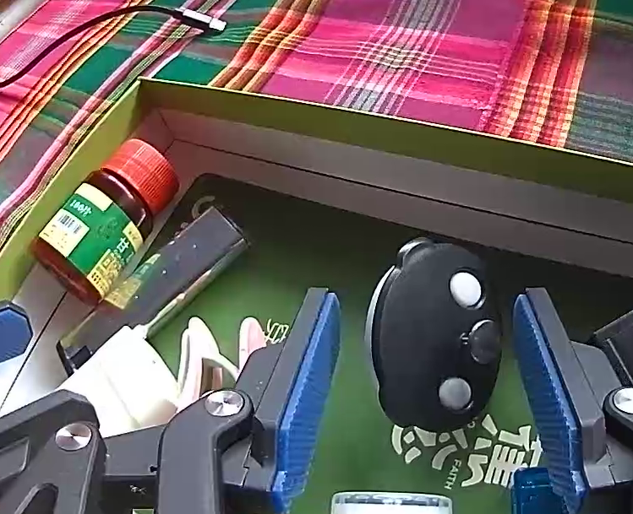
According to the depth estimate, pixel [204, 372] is 139 mm from the camera.
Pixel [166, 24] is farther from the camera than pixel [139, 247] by 94 mm.
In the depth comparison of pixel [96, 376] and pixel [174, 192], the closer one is pixel [96, 376].
